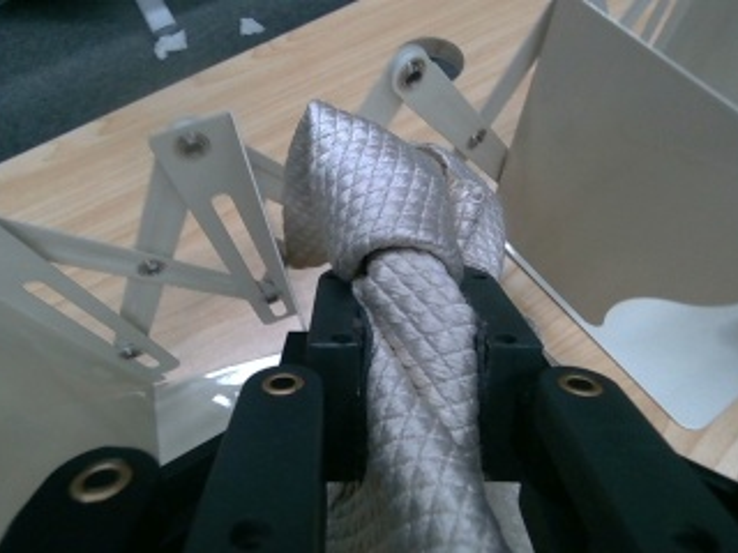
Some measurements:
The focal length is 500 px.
What distance separates the lattice at (211, 217) from the point at (665, 277) in millimetres? Format: JSON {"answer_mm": 161}
nearer the camera? the point at (28, 49) or the lattice at (211, 217)
Format: JSON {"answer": "lattice at (211, 217)"}
which of the point at (185, 148) and the point at (725, 455) does the camera see from farther away
Format: JSON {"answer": "point at (725, 455)"}
If you measured from the camera, would the point at (227, 411) or the point at (245, 44) be closer? Format: JSON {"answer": "point at (227, 411)"}
